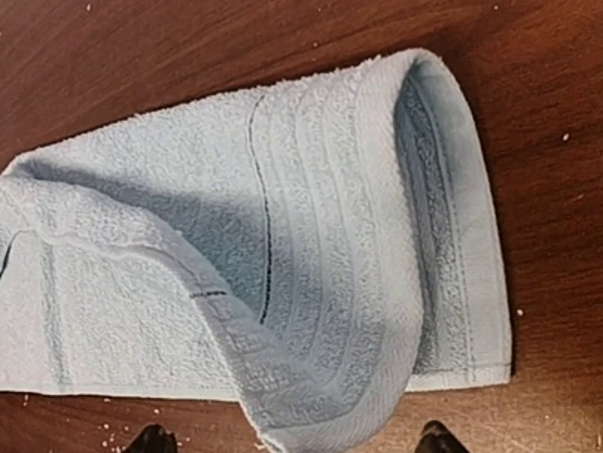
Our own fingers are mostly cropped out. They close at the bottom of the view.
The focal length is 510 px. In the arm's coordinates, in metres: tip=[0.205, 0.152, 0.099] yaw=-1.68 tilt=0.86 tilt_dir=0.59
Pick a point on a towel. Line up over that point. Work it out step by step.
Towel: at (279, 249)
Going straight down, the gripper lands at: (443, 375)
Offset right in the image ~ -0.068 m
Offset up in the image ~ 0.049 m
Image right, in the arm's axes = (cos(yaw), sin(yaw)) = (cos(-1.68), sin(-1.68)) = (-0.109, -0.994)
Image up, in the arm's axes = (-sin(yaw), cos(yaw)) = (0.994, -0.109)
Move = offset right * image right + offset up * image up = -0.068 * (-0.109, -0.994) + 0.049 * (0.994, -0.109) = (0.056, 0.062) m
Target = tip + move = (0.205, 0.152) + (0.056, 0.062) = (0.261, 0.214) m
Length of the move = sqrt(0.056**2 + 0.062**2) = 0.084 m
Lined up before moving (within 0.02 m)? 0.084 >= 0.02, so no
